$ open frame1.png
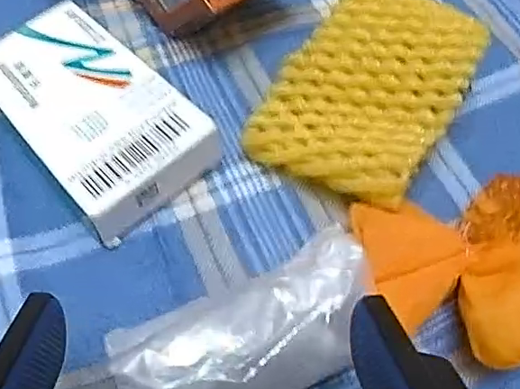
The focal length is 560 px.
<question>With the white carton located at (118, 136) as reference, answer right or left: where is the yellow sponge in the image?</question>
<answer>right</answer>
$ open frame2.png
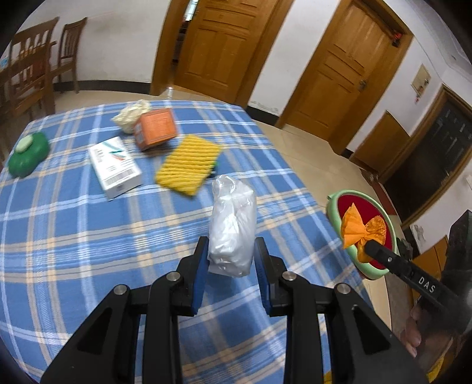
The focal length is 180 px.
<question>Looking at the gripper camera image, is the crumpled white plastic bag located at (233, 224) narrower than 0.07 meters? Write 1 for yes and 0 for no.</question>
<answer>1</answer>
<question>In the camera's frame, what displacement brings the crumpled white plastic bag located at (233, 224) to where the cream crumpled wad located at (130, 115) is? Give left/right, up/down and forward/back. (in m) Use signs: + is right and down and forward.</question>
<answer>[-0.157, -0.140, +0.108]</answer>
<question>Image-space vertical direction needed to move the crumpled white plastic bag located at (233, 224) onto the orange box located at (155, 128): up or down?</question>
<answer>up</answer>
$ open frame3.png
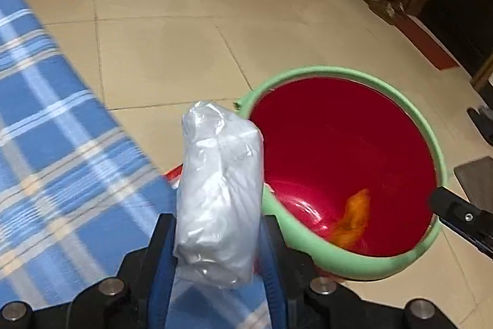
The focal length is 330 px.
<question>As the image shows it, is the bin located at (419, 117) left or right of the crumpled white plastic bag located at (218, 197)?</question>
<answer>right</answer>
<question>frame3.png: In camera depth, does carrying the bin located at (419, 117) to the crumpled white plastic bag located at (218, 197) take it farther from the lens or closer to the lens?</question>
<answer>closer</answer>
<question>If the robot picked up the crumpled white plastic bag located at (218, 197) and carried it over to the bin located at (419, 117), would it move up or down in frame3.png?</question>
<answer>up</answer>
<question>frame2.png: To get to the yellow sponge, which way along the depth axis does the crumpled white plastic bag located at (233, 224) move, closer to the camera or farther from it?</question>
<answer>farther</answer>
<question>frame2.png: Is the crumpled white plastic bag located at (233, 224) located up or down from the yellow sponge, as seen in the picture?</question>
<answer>down</answer>
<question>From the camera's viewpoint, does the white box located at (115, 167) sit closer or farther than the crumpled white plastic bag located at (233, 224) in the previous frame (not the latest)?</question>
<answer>farther</answer>
